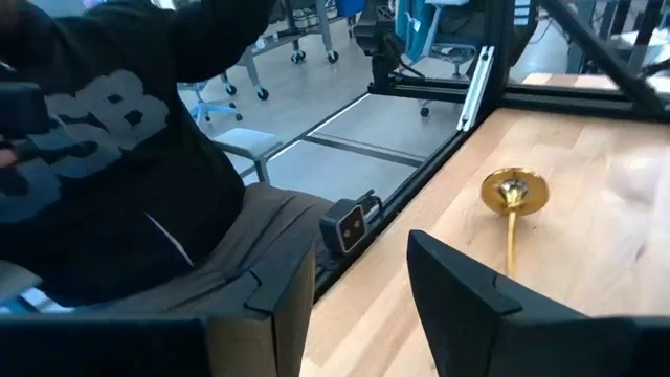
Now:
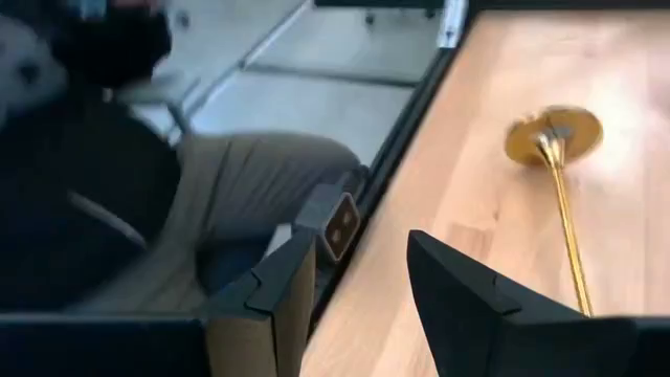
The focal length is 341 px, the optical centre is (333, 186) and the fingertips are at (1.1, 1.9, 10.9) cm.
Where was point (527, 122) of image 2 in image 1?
[497, 172]
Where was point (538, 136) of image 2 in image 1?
[502, 184]
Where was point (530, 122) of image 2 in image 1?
[499, 172]
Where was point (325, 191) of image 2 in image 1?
[344, 202]
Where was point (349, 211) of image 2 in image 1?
[359, 219]
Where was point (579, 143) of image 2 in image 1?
[535, 198]
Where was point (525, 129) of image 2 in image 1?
[494, 178]
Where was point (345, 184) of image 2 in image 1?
[360, 202]
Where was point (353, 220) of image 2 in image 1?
[361, 227]
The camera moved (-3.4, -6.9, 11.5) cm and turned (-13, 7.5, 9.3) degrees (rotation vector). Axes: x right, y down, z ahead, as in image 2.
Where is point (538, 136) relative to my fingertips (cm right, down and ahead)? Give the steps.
Match in image 1: (502, 184)
Lens distortion: small
Corrected for the turn = (502, 184) rotated by (13, -7.5, -9.3) degrees = (446, 84)
Disparity in x = 446 - 538 = -92 px
Pixels from centre = 446 - 333 = 113 px
Depth = (focal length * move right - pixels from centre * move ahead) / disparity = (341 * (-3.4) - 113 * 11.5) / (-92) = (-1159.4 - 1299.5) / (-92) = -2458.9 / (-92) = 26.7 cm
Right of the camera = (x - centre x) * depth / focal length = (538 - 333) * 26.7 / 341 = 16.1 cm
Down from the camera = (y - centre y) * depth / focal length = (136 - 186) * 26.7 / 341 = -3.9 cm
From the fingertips = (right, down, depth) - fingertips = (16.1, -3.9, 26.7) - (1.1, 1.9, 10.9) = (15.0, -5.8, 15.8) cm
Between the fingers? no
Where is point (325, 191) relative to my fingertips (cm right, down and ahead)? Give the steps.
Match in image 1: (344, 202)
Lens distortion: small
Corrected for the turn = (344, 202) rotated by (13, -7.5, -9.3) degrees = (295, 126)
Disparity in y = 126 - 191 = -65 px
Pixels from centre = 126 - 186 = -60 px
Depth = (focal length * move down - pixels from centre * move ahead) / disparity = (341 * (-6.9) - (-60) * 11.5) / (-65) = (-2352.9 - (-690)) / (-65) = -1662.9 / (-65) = 25.6 cm
Right of the camera = (x - centre x) * depth / focal length = (325 - 333) * 25.6 / 341 = -0.6 cm
Down from the camera = (y - centre y) * depth / focal length = (191 - 186) * 25.6 / 341 = 0.4 cm
From the fingertips = (right, down, depth) - fingertips = (-0.6, 0.4, 25.6) - (1.1, 1.9, 10.9) = (-1.7, -1.5, 14.7) cm
Between the fingers? no
